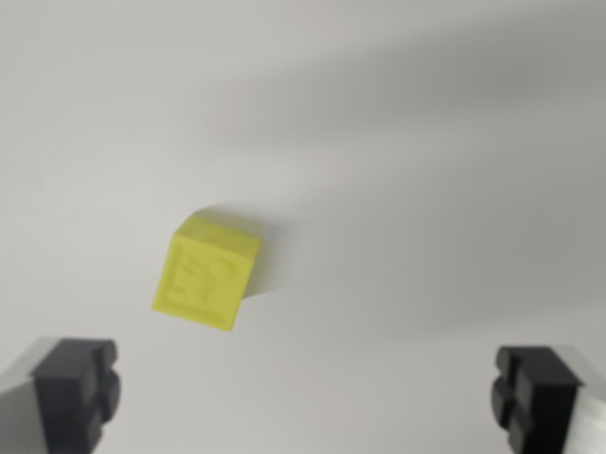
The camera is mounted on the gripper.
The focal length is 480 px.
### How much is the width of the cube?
Around 5.3 cm.

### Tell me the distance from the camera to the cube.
Around 30.7 cm.

